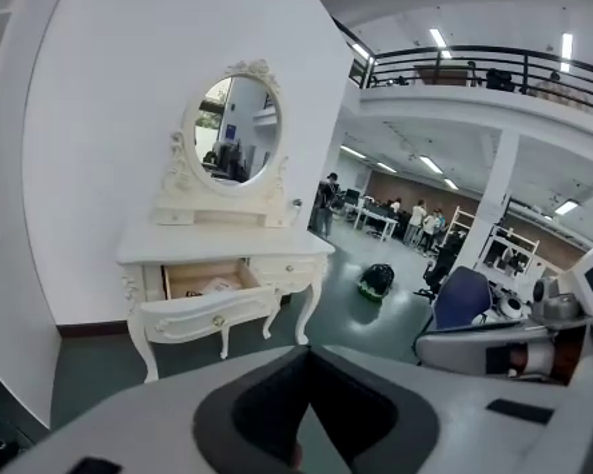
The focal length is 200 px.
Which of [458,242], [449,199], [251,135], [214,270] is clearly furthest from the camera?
[449,199]

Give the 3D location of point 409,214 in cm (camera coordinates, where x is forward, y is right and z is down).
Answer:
(495.3, 301.8, -64.0)

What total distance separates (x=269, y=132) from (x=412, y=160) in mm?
4740

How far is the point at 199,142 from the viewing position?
884 millimetres

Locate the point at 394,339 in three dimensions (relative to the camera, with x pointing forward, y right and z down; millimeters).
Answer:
(1543, 870, 912)

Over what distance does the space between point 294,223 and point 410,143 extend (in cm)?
449.2

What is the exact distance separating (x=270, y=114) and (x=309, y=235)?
2.377 ft

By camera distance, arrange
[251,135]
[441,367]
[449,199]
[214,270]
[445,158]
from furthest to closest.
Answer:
[449,199]
[445,158]
[251,135]
[214,270]
[441,367]

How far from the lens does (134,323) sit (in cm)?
60.4

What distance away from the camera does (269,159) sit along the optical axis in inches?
44.22

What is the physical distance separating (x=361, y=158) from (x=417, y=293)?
3505 mm

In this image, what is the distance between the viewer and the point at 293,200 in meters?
1.29

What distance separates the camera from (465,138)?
2.71 m

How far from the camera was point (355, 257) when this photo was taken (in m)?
3.40

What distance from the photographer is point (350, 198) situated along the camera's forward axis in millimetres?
4956

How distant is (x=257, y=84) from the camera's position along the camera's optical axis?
0.91 m

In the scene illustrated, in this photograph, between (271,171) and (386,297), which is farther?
(386,297)

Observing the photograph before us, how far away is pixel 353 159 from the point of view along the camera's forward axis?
15.532 feet

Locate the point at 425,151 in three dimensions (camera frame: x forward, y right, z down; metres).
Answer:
(4.126, 3.044, -2.090)

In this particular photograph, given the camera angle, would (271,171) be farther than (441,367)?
Yes

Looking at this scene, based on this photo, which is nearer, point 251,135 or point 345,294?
point 251,135

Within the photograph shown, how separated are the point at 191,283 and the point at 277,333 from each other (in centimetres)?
86.4

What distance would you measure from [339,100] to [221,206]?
1.07m
